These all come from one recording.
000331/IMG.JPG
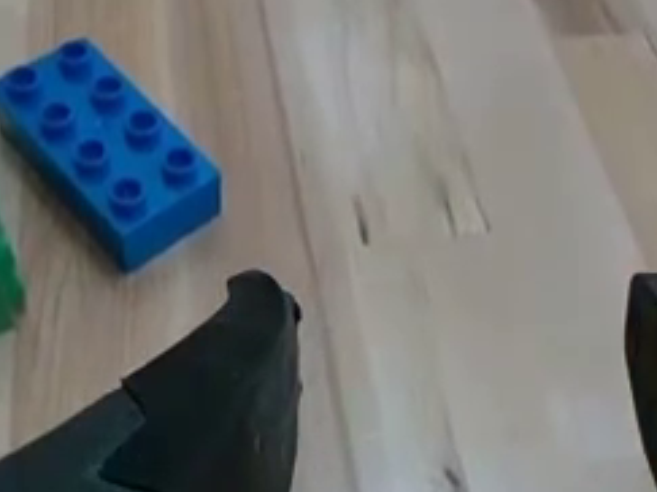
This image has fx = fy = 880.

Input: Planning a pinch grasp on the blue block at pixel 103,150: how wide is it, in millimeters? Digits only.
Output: 35
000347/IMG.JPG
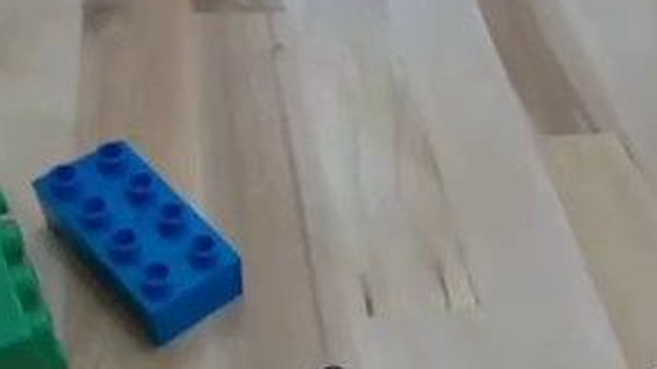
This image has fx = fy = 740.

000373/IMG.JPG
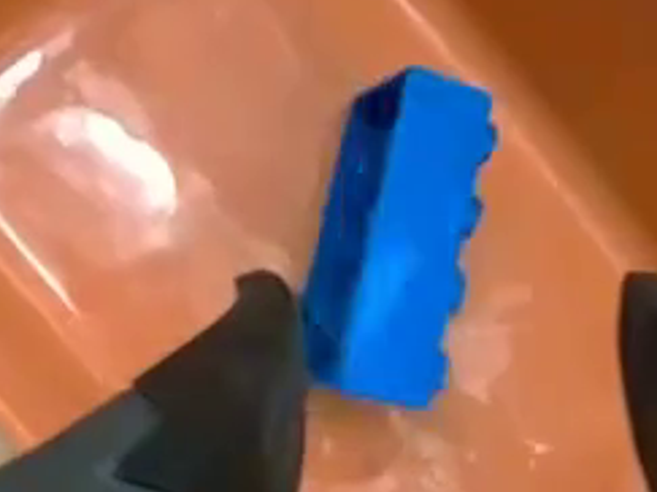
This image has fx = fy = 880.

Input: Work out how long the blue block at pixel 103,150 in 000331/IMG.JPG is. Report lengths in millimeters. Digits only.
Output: 68
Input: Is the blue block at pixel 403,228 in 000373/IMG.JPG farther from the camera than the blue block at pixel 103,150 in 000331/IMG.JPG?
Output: no
